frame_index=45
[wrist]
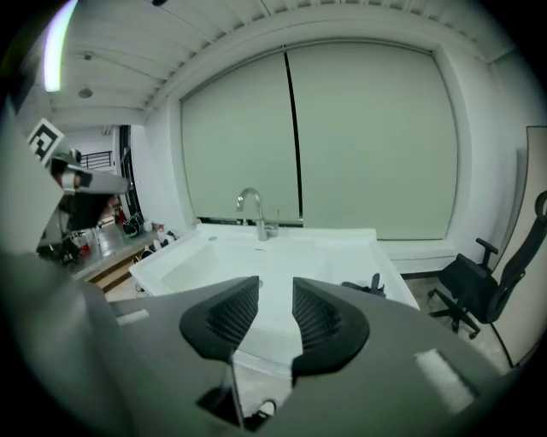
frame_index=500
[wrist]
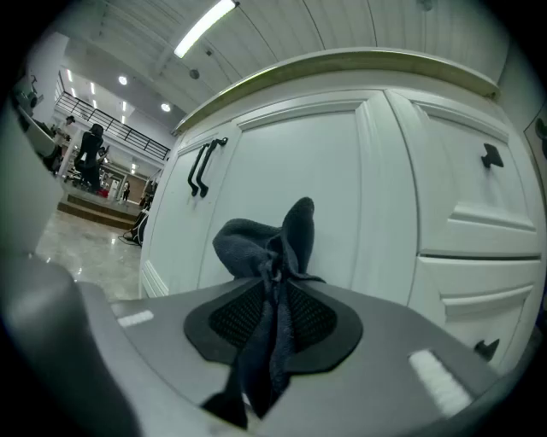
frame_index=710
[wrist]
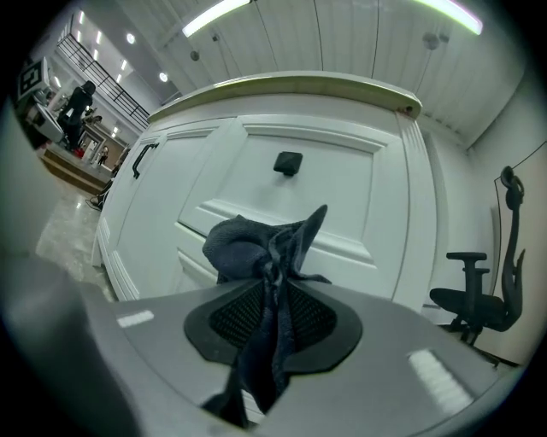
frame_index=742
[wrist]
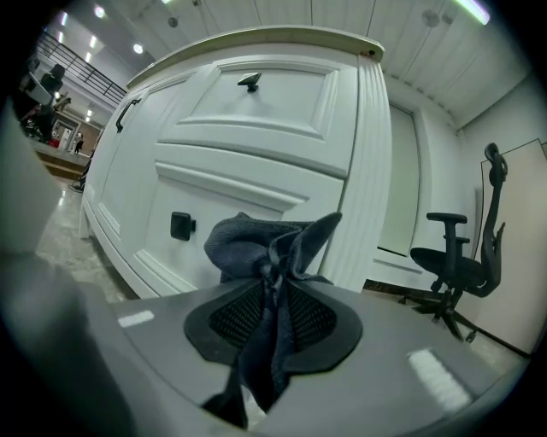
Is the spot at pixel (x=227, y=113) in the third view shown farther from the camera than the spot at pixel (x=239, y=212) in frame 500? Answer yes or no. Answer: Yes.
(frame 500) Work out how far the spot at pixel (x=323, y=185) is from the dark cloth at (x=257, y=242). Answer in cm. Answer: 8.3 centimeters.
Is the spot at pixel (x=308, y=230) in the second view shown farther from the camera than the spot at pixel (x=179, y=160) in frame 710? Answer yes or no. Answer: No.
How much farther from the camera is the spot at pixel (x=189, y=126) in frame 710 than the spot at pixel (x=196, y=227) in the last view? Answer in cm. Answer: 11.7 centimeters.
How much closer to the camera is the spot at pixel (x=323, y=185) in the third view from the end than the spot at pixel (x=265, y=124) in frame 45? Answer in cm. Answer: 97.8 centimeters.
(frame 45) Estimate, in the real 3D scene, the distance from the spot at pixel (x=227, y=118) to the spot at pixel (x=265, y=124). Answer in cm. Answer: 50.0 centimeters.
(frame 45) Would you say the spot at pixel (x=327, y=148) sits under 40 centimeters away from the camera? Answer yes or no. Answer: No.
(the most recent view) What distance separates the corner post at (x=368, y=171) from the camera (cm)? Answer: 11.5 centimeters.
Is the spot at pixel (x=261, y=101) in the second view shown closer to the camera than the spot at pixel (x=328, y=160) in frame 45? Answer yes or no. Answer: Yes.
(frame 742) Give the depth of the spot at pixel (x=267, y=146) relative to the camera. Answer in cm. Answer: 12.7 centimeters.
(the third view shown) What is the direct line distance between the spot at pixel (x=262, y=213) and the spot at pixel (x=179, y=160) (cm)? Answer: 22.0 centimeters.
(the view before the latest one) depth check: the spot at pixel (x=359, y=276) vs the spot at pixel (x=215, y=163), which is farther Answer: The spot at pixel (x=215, y=163).
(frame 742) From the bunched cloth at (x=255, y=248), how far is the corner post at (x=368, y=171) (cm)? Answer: 13.8 centimeters.
